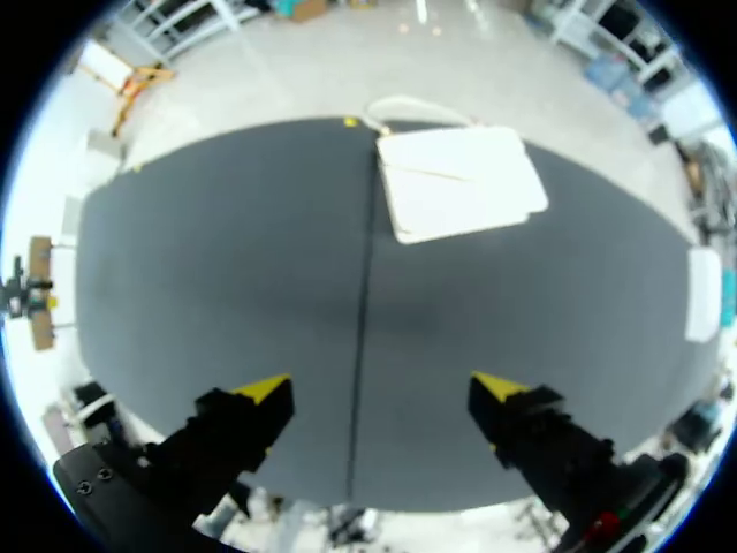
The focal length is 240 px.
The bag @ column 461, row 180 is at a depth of 24.8 cm.
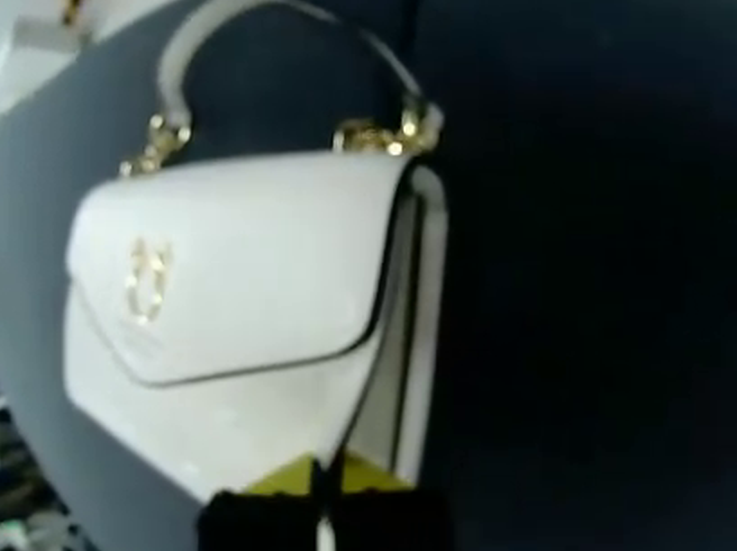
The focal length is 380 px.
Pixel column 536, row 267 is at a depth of 12.7 cm.
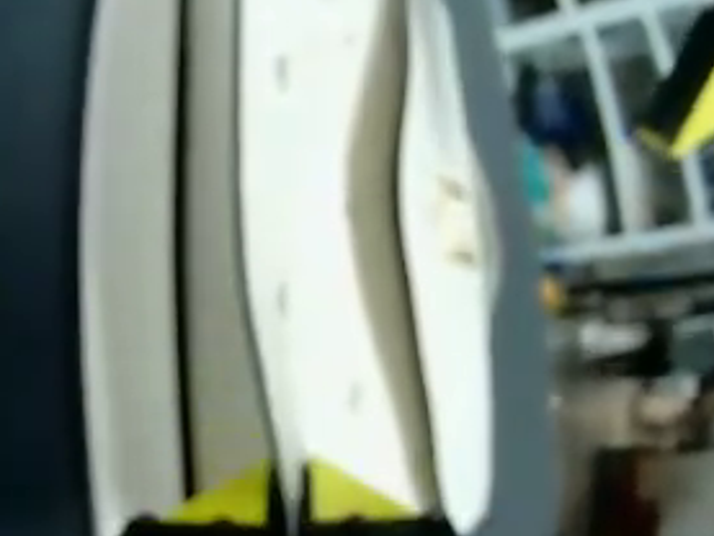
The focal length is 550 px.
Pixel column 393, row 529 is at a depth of 7.8 cm.
